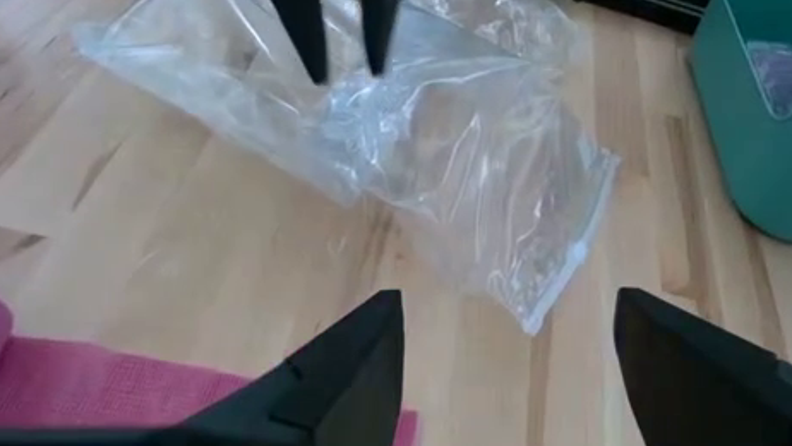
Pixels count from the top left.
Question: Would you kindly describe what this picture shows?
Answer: A dark gripper is above a light wooden surface with a crumpled clear plastic bag, some pink textured material at the lower left and a teal container at the right edge.

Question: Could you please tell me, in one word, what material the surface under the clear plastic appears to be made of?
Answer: Wood

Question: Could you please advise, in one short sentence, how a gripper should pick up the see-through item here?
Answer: Pinch a raised fold or the stiffer edge gently and lift slowly.

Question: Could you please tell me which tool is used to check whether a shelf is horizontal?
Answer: A spirit level

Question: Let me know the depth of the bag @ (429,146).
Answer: 39.2 cm

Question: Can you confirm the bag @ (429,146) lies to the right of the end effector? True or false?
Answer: false

